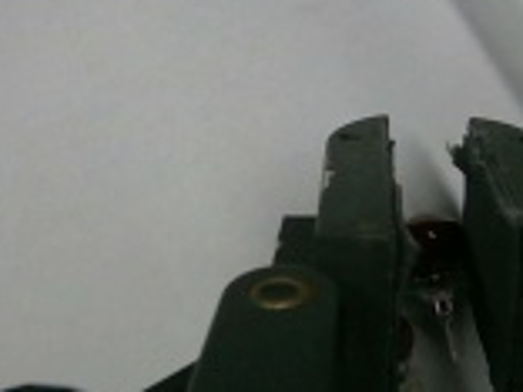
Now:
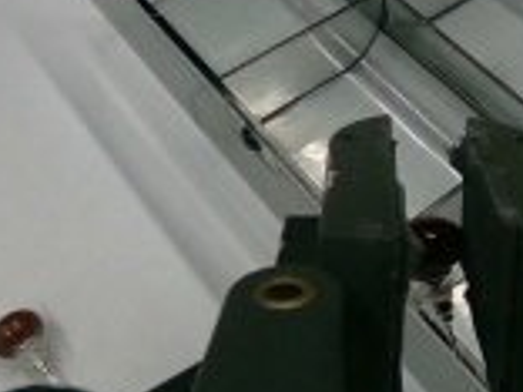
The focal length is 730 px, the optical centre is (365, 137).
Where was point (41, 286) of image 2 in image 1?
hidden
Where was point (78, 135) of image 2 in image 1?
[445, 16]
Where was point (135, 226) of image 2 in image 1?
out of view
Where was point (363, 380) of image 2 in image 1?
on the gripper
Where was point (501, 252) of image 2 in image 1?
on the gripper
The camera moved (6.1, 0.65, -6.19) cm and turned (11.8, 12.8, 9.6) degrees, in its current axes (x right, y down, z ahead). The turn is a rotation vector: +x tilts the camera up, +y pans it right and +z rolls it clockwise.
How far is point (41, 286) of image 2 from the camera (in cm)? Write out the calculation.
Match in image 1: hidden, so can't triangulate
Estimated depth ≈ 17.3 cm
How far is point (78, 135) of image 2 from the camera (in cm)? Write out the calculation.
Match in image 1: (445, 16)
Lens distortion: small
Without the rotation = (445, 16) rotated by (-11.8, -12.8, -9.6) degrees = (273, 169)
Parallax in x = 273 - 78 = 195 px
Pixels from centre = 273 - 365 = -92 px
Depth = (focal length × move right - pixels from centre × move ahead) / parallax = (730 × 6.1 - (-92) × (-6.19)) / 195 = (4453 - 569.48) / 195 = 3883.52 / 195 = 19.9 cm
